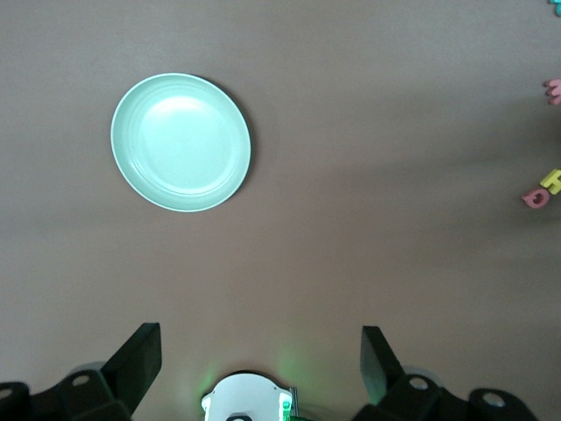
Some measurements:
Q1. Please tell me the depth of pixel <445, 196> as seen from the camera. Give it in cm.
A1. Depth: 55 centimeters.

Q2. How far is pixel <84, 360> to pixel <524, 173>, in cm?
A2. Roughly 87 centimeters.

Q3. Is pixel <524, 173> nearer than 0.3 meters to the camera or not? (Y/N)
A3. N.

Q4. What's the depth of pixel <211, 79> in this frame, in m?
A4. 0.48 meters or so.

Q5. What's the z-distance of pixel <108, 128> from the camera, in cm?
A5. Around 50 centimeters.

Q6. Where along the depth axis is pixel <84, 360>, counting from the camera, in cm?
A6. Roughly 67 centimeters.

